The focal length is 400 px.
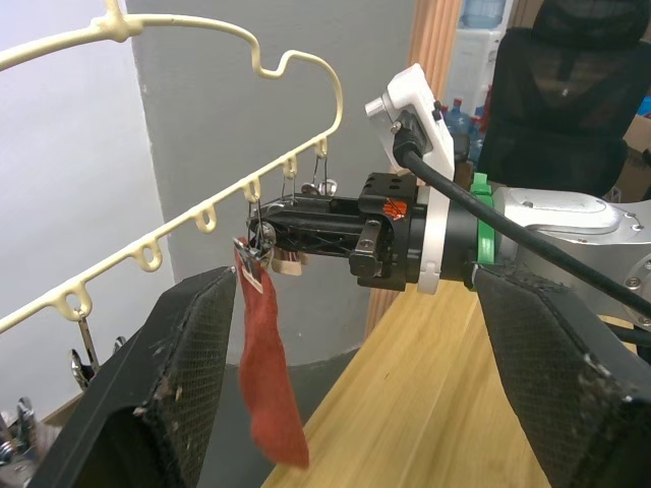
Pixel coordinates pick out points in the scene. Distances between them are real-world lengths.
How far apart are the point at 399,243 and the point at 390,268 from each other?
0.015m

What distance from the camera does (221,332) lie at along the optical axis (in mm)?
90

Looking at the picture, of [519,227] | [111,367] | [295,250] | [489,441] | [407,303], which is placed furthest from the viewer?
[407,303]

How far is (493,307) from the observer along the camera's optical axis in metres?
0.094

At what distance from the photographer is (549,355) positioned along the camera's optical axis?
0.230 ft

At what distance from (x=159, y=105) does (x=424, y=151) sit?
875 mm

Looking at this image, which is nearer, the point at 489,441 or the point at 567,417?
the point at 567,417

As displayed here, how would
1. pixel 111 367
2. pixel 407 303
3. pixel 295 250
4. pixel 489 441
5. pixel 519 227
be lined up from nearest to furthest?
pixel 111 367
pixel 519 227
pixel 295 250
pixel 489 441
pixel 407 303

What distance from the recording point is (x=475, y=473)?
0.334 m

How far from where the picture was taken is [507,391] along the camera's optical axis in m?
0.089

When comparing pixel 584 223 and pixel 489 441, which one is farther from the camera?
pixel 489 441

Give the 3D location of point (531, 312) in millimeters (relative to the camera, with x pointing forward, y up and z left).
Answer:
(76, -14, -40)

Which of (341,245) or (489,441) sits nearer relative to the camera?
(341,245)

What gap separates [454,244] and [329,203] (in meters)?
0.070

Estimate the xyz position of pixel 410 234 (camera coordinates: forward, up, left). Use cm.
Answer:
(19.4, 0.2, -4.2)

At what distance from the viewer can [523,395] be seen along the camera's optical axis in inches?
3.14

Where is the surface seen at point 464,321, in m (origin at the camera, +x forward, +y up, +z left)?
(0.498, -0.104, -0.178)

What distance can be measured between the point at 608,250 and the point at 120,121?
38.34 inches

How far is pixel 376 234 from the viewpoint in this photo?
18.9 centimetres

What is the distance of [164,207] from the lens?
1.055 meters

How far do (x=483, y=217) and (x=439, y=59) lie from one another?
0.321 meters

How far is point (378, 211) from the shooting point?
196mm

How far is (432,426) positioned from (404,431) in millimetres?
28
